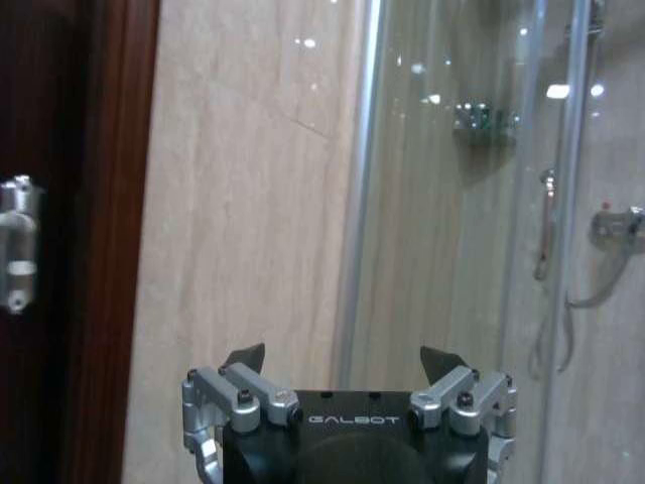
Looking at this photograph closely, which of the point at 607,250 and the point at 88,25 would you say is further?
the point at 607,250

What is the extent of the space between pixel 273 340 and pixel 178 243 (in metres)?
0.255

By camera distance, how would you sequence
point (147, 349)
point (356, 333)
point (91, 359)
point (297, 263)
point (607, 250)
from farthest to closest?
point (607, 250) → point (356, 333) → point (297, 263) → point (147, 349) → point (91, 359)

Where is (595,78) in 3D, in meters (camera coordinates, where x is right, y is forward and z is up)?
(0.963, 1.165, 0.453)

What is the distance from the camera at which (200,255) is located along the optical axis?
0.562 m

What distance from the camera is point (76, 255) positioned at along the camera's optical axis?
1.531 ft

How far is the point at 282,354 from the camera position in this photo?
2.328 feet

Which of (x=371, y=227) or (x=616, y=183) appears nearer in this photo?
(x=371, y=227)

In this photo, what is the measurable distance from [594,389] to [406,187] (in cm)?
91.2

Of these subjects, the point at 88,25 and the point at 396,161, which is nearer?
the point at 88,25

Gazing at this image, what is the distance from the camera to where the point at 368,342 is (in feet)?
2.706

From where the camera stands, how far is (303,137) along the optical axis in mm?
708

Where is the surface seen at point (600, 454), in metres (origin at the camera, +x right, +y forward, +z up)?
(0.908, 1.081, -0.521)

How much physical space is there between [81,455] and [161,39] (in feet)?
1.534

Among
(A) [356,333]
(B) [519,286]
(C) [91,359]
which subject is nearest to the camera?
(C) [91,359]

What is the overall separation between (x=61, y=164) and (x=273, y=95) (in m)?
0.359

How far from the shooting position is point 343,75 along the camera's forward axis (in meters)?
0.781

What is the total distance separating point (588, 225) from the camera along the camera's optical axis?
1.143 metres

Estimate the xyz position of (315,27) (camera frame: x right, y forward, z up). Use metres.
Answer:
(-0.026, 0.710, 0.359)

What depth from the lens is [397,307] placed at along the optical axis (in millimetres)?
785

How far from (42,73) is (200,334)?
372 mm

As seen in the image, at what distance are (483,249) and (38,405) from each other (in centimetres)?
80.8

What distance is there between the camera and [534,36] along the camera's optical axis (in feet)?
1.965
